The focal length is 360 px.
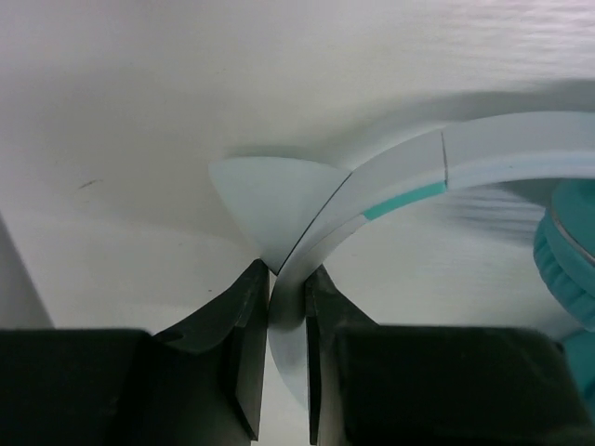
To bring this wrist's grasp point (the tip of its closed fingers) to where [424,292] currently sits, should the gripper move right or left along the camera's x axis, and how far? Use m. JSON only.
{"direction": "right", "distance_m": 0.063}

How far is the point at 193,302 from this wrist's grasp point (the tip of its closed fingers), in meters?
0.071

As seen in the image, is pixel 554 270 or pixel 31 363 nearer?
pixel 31 363

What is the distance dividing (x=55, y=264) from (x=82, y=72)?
112 mm

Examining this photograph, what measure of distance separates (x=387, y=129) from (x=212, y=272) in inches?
4.19

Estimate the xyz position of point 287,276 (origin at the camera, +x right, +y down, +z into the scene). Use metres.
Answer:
(-0.004, 0.016, 0.118)

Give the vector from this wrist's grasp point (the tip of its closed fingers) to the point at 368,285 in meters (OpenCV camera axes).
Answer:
(0.037, 0.010, 0.017)

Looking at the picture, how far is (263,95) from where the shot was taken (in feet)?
0.423

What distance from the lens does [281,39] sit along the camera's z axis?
0.118 metres

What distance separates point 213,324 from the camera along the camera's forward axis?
3.23 inches

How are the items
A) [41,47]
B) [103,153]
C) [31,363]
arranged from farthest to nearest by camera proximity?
[103,153]
[41,47]
[31,363]

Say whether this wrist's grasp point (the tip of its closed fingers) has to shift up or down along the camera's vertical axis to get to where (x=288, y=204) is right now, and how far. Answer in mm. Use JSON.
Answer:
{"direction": "up", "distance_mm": 23}

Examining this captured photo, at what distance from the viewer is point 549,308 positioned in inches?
6.31

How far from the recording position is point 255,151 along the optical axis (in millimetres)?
141

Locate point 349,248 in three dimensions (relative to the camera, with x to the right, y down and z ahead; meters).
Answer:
(0.021, 0.009, 0.156)

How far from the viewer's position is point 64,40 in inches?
5.09

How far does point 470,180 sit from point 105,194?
0.151 meters

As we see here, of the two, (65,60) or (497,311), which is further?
(497,311)

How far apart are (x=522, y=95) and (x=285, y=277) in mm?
97

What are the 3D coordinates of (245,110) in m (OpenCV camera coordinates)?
(-0.020, -0.043, 0.133)

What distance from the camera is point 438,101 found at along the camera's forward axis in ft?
0.397

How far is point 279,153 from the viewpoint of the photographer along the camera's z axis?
14.0 cm

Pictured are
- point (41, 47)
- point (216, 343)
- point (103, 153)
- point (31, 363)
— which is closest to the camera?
point (31, 363)

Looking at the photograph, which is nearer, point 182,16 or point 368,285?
point 182,16

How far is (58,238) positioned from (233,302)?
13.8cm

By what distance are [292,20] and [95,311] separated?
7.51 inches

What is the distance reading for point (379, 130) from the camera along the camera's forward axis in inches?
5.09
